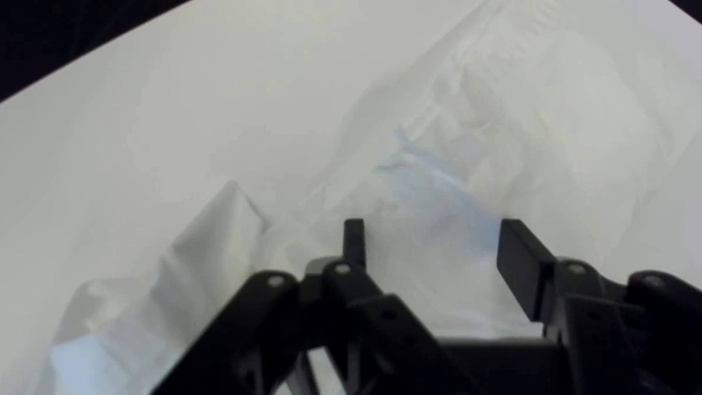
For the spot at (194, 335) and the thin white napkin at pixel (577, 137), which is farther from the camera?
thin white napkin at pixel (577, 137)

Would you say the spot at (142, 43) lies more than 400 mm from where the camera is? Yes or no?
no

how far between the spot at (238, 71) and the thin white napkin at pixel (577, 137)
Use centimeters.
15.5

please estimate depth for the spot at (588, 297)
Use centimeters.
10.3

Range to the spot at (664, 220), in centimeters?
19.6

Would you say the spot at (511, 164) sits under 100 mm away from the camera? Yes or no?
no

